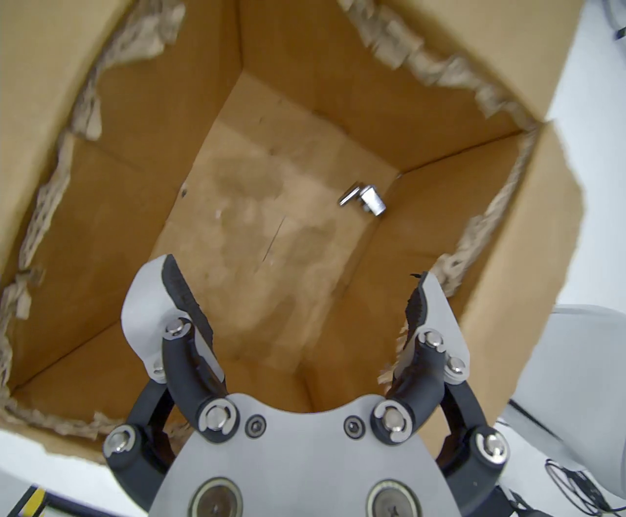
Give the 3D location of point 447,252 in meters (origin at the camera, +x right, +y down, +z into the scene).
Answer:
(0.106, -0.007, 0.170)

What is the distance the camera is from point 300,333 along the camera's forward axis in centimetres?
29.1

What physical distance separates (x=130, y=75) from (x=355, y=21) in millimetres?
132

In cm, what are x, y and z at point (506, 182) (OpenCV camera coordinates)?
(13.4, -5.2, 14.6)

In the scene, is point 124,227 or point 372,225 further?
point 372,225

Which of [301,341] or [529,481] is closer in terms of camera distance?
[301,341]

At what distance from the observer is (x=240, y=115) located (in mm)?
249

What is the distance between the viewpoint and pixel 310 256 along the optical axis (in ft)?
0.926

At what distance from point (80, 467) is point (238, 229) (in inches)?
14.30

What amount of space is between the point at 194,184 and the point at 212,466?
10.11 inches

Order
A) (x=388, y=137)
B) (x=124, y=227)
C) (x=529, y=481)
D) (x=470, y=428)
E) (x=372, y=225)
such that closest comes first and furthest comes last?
1. (x=470, y=428)
2. (x=124, y=227)
3. (x=388, y=137)
4. (x=372, y=225)
5. (x=529, y=481)

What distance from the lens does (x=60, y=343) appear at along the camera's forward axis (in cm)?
15.2

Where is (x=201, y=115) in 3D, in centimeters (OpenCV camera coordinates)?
(-9.2, -13.2, 20.5)

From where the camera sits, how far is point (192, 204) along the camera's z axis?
251 mm

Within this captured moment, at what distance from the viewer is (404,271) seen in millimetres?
208

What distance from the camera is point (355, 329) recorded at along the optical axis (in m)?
0.238

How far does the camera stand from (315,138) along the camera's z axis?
266mm

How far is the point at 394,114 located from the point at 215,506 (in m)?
0.257

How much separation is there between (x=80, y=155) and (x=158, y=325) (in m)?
0.103

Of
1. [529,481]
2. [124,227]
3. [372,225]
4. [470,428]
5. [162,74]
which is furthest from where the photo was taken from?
[529,481]

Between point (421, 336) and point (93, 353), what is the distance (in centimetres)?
24.0

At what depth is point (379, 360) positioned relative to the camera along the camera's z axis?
0.190m

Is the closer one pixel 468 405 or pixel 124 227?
pixel 468 405
